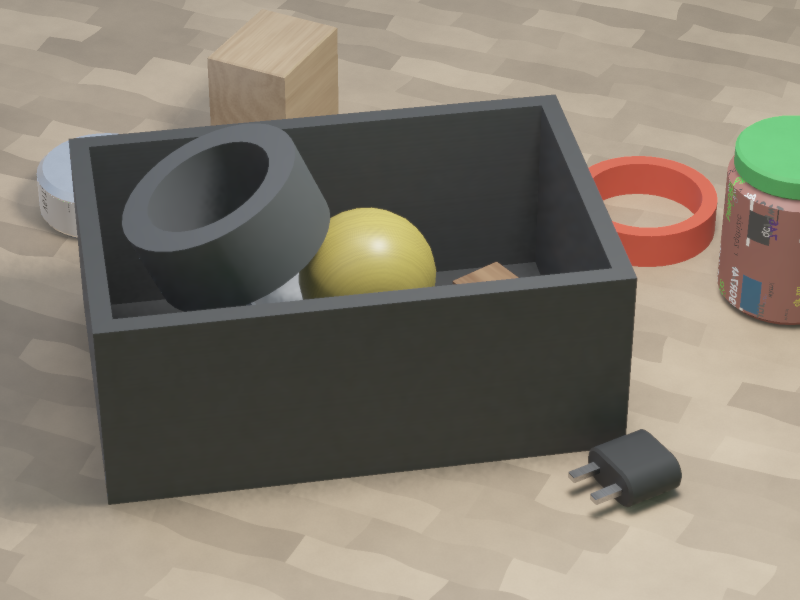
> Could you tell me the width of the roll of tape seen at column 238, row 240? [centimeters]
11 centimeters
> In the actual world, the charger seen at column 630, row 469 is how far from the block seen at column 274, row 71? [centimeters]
40 centimeters
